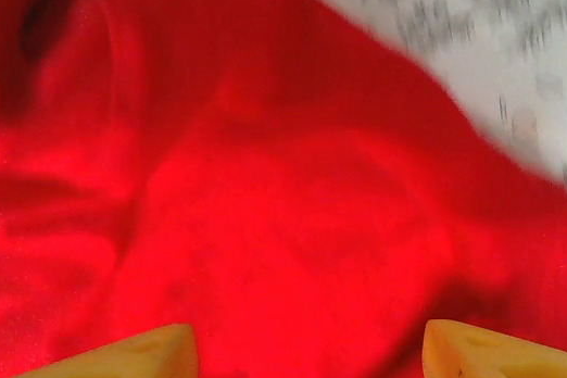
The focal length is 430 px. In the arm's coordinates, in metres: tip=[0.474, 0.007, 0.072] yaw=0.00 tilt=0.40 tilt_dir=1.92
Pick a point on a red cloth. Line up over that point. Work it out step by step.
Red cloth: pixel (221, 163)
Going straight down, the gripper lands at: (330, 275)
Offset right in the image ≈ -0.038 m
Offset up in the image ≈ 0.039 m
Image right, in the arm's axes = (cos(yaw), sin(yaw)) = (cos(0.00), sin(0.00)) = (1.000, 0.000)
Image up, in the arm's axes = (-sin(yaw), cos(yaw)) = (0.000, 1.000)
Move = offset right * image right + offset up * image up = -0.038 * (1.000, 0.000) + 0.039 * (0.000, 1.000) = (-0.038, 0.039) m
Target = tip + move = (0.474, 0.007) + (-0.038, 0.039) = (0.436, 0.046) m
Distance to move = sqrt((-0.038)^2 + 0.039^2) = 0.054 m
Already lined up (within 0.02 m)? 0.054 >= 0.02, so no
